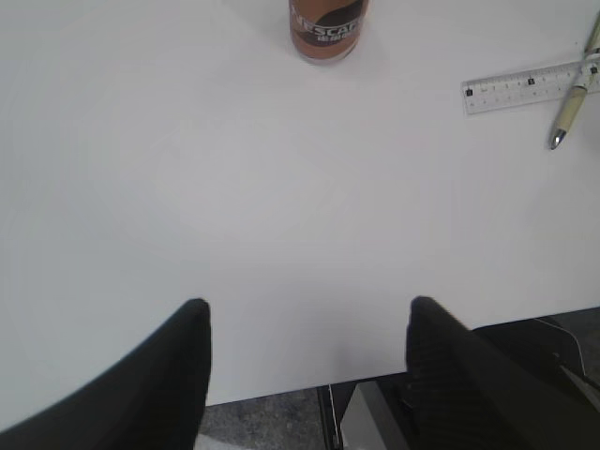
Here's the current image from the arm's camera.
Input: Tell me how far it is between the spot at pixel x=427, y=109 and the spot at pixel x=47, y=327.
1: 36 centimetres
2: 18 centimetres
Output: 1
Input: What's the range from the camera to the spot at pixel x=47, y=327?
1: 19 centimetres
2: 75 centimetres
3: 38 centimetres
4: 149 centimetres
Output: 3
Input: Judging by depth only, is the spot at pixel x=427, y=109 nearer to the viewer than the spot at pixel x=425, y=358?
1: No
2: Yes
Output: 1
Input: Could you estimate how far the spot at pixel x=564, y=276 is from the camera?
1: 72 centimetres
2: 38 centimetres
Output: 2
